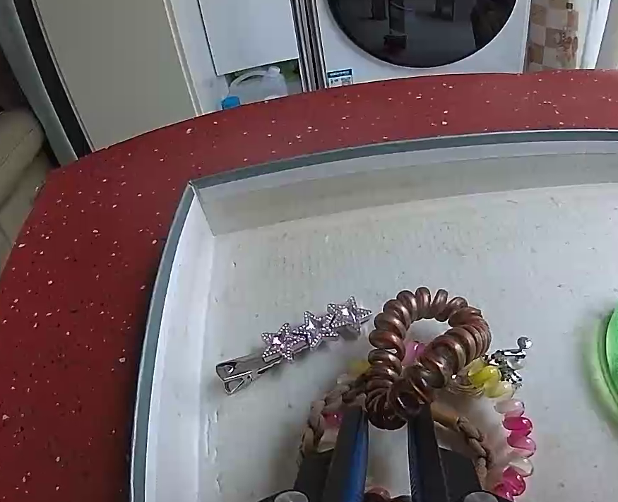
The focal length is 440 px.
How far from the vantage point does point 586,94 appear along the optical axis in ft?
0.94

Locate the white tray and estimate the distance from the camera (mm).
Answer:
[172, 318], 163 mm

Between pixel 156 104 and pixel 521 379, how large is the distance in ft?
2.84

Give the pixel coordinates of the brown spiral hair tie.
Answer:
(421, 350)

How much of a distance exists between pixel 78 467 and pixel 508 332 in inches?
7.47

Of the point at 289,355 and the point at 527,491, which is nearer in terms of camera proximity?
the point at 527,491

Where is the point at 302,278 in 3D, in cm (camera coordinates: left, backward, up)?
(0.3, -19.3, -1.2)

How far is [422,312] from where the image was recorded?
0.475ft

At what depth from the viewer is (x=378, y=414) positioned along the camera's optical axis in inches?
4.73

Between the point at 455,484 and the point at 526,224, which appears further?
the point at 526,224

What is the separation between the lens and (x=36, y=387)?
0.19 m

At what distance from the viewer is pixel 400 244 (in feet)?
0.64

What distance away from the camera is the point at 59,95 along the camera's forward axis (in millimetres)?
770

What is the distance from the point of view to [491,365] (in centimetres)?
13.0

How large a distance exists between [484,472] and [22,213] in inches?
35.36

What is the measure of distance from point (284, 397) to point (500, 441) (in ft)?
0.26

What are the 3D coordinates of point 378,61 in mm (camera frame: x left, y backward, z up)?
(-167, -1081, 511)

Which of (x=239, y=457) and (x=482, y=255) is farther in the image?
(x=482, y=255)

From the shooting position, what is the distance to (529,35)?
1.07 metres
